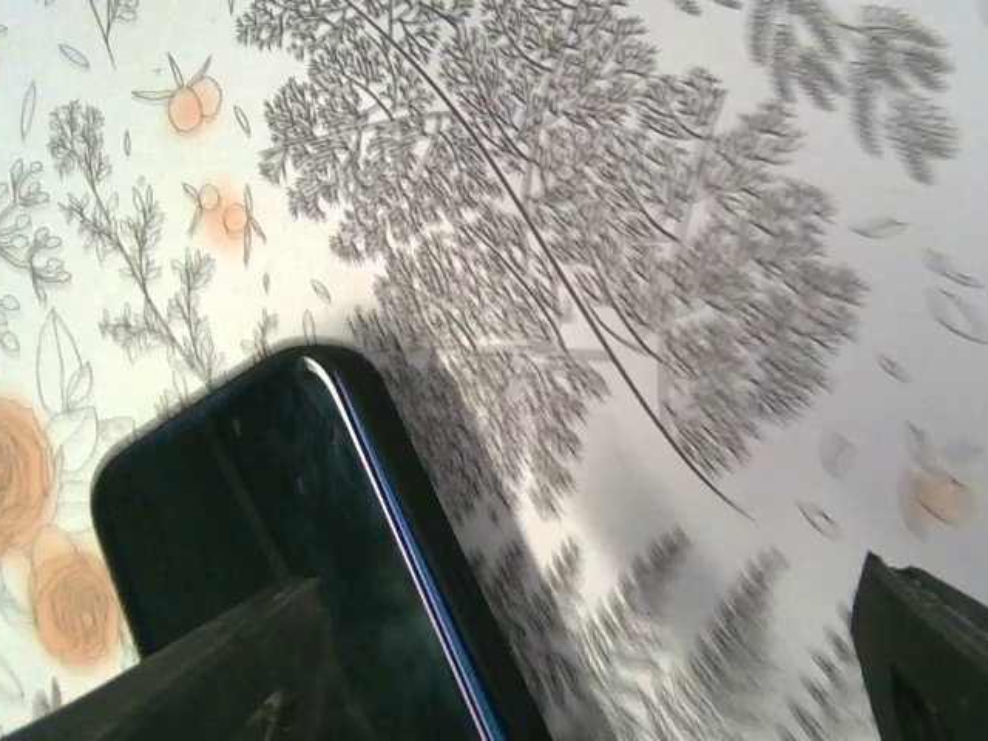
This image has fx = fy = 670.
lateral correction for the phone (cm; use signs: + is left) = 6.6
